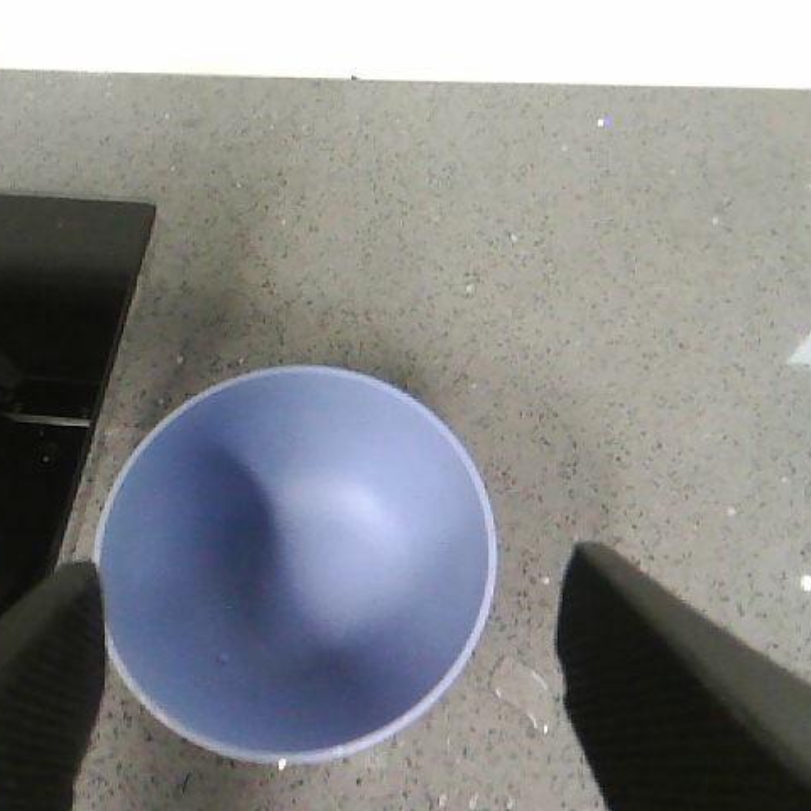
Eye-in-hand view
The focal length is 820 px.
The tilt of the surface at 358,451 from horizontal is 62 deg.
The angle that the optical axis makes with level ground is 64 deg.
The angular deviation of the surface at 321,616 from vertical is 86 deg.
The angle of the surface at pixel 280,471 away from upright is 32 deg.
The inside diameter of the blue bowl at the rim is 13.8 cm.
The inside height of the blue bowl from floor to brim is 6.4 cm.
